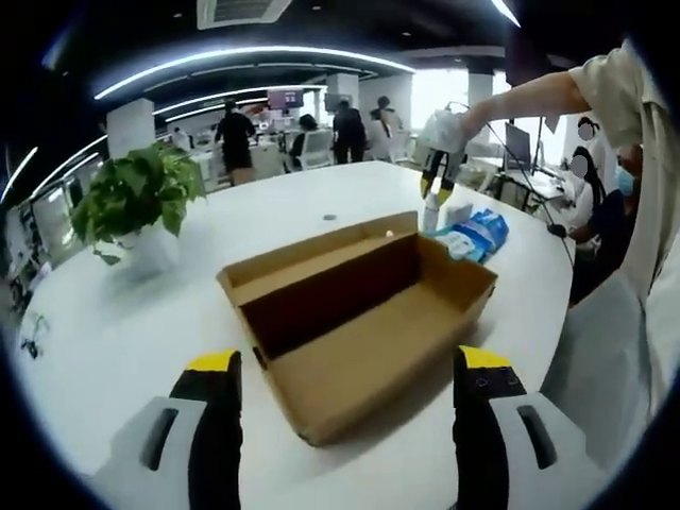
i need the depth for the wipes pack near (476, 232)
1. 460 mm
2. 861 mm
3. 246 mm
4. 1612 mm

1

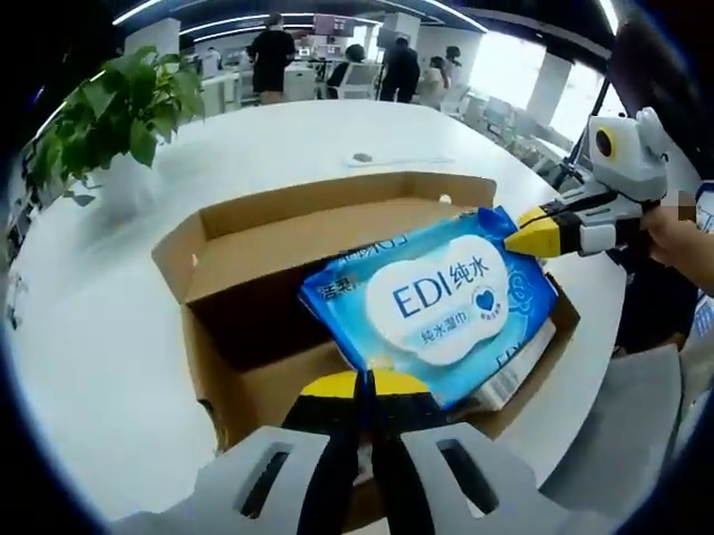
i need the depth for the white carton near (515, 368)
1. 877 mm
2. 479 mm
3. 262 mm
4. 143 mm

4

